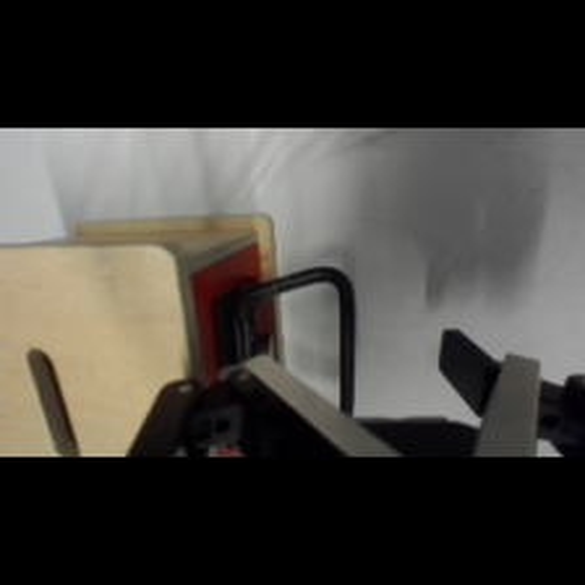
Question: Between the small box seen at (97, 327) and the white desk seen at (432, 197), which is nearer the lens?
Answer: the small box

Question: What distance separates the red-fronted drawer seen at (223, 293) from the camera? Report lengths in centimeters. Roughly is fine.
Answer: ~16 centimetres

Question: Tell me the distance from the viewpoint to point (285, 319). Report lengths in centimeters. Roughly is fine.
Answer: ~22 centimetres

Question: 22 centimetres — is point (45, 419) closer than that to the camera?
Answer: yes

